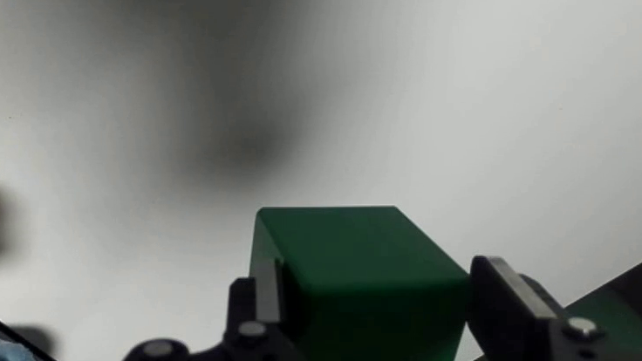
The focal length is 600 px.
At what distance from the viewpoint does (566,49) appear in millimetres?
513

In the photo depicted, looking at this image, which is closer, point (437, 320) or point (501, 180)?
point (437, 320)

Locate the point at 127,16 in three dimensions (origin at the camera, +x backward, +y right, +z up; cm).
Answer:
(-35.1, -11.5, 9.7)

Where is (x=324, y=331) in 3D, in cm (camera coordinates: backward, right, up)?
(-15.4, 0.1, -4.0)

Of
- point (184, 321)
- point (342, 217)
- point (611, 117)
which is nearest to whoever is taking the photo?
point (342, 217)

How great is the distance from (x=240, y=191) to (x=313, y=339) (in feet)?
1.02

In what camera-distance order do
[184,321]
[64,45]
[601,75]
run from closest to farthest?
[64,45] → [184,321] → [601,75]

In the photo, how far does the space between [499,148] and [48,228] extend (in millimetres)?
382

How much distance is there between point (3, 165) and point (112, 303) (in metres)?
0.15

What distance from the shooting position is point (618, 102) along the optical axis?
57.7 centimetres

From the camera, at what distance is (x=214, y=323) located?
1.730ft

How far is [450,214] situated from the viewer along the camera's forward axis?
57.5 centimetres

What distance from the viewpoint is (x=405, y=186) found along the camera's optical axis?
0.53m

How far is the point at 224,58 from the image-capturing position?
1.284 ft

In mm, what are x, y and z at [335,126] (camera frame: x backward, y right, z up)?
(-461, 10, 41)

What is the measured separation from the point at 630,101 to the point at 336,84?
30.6 centimetres

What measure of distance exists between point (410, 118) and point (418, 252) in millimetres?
322

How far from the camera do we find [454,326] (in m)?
0.17

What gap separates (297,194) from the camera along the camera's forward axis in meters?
0.48

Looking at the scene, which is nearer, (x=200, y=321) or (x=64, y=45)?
(x=64, y=45)

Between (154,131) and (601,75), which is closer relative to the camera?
(154,131)

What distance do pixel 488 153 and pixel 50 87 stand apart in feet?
1.21

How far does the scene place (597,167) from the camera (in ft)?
2.04
